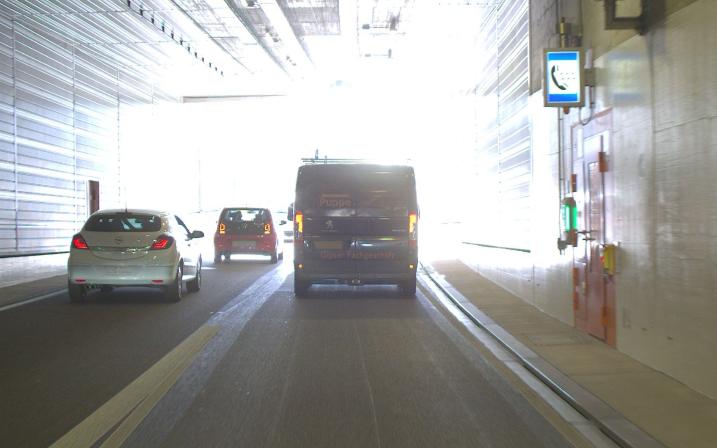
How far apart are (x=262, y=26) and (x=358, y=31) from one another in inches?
75.5

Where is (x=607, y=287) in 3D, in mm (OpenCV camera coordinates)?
(2704, 688, 15781)

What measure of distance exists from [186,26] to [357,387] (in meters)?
17.4

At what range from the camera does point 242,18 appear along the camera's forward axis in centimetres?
2655

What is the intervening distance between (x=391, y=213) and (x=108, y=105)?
1235 cm

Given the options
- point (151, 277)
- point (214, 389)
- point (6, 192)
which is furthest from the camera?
point (6, 192)

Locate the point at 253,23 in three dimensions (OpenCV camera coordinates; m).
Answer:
(-1.99, -3.76, 27.41)

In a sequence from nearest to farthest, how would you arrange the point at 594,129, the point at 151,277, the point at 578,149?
1. the point at 594,129
2. the point at 578,149
3. the point at 151,277

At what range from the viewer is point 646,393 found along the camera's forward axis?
11.3 metres

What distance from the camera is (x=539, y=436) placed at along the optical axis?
31.2 ft

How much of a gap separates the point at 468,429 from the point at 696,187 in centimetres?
316

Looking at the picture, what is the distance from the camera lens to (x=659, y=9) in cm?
1266

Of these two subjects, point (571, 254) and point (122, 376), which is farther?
point (571, 254)

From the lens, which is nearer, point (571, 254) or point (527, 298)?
point (571, 254)

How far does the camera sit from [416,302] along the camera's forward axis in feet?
72.5

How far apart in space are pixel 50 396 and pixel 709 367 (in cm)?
517

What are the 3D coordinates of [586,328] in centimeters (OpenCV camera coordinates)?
(265, 120, 1684)

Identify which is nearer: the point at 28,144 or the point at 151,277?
the point at 151,277

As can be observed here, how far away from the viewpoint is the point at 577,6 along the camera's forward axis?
17388 mm

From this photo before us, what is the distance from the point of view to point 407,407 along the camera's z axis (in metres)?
10.8

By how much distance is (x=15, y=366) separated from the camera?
13.5 metres

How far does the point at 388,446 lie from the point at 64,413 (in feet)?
8.96

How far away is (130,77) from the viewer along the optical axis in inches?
1407
